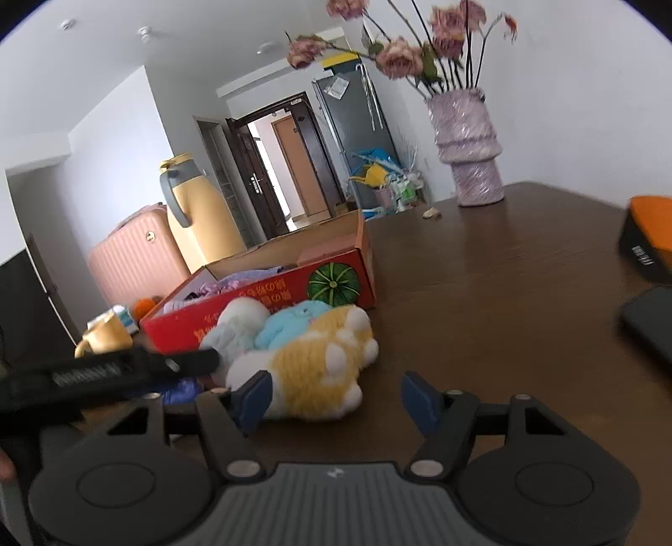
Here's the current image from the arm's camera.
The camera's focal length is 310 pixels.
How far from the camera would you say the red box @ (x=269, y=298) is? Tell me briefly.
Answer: Around 0.35 metres.
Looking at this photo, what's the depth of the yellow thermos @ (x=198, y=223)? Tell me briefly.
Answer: Somewhere near 0.59 metres.
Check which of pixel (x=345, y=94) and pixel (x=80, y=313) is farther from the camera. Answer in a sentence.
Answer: The more distant is pixel (x=80, y=313).
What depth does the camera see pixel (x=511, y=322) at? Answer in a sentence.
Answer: It's 0.24 metres away.
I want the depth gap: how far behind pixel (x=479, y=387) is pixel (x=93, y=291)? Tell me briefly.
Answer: 2.94 metres farther.
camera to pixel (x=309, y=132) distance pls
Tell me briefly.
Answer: Roughly 4.33 metres.
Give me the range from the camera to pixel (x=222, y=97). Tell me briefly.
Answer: Close to 3.79 metres.
